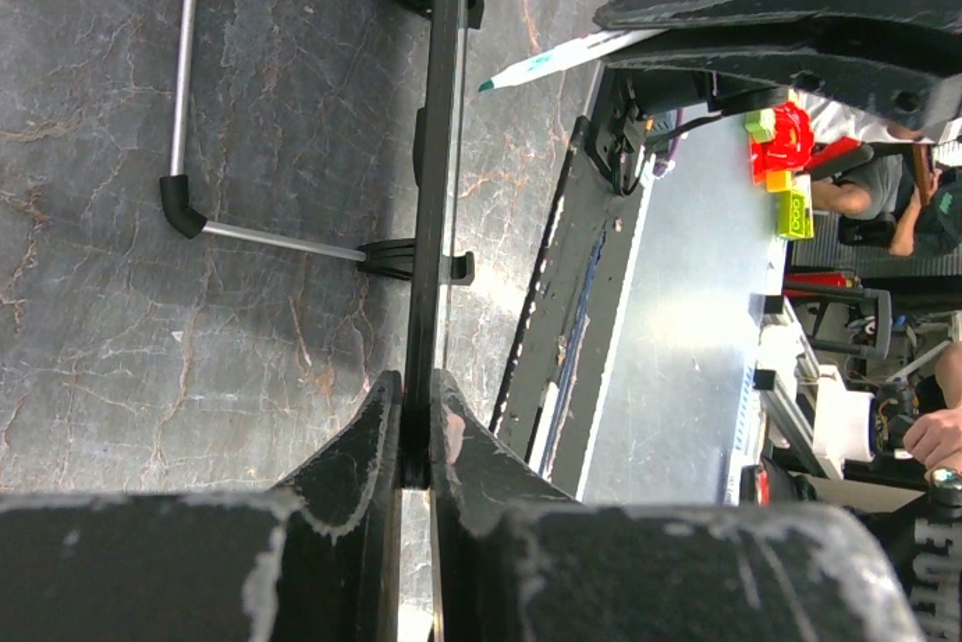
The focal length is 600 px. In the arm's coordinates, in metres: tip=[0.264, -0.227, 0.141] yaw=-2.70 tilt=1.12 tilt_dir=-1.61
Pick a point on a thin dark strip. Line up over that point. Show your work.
Thin dark strip: at (433, 183)
Going straight down, the gripper lands at: (189, 368)
Offset right in the image: about -0.019 m (measured in the arm's xy plane; from this camera angle, the point appears right of the landing spot)
Offset up in the image: about 0.041 m
Image right, in the arm's axes = (cos(yaw), sin(yaw)) = (cos(-2.70), sin(-2.70)) = (-0.904, -0.427)
Image up, in the arm's axes = (-sin(yaw), cos(yaw)) = (0.427, -0.904)
Move = offset right * image right + offset up * image up = -0.019 * (-0.904, -0.427) + 0.041 * (0.427, -0.904) = (0.035, -0.029) m
Target = tip + move = (0.264, -0.227) + (0.035, -0.029) = (0.299, -0.256) m
Length of the move = sqrt(0.035^2 + (-0.029)^2) = 0.045 m
Lined up to begin with (within 0.02 m)? 0.045 >= 0.02, so no
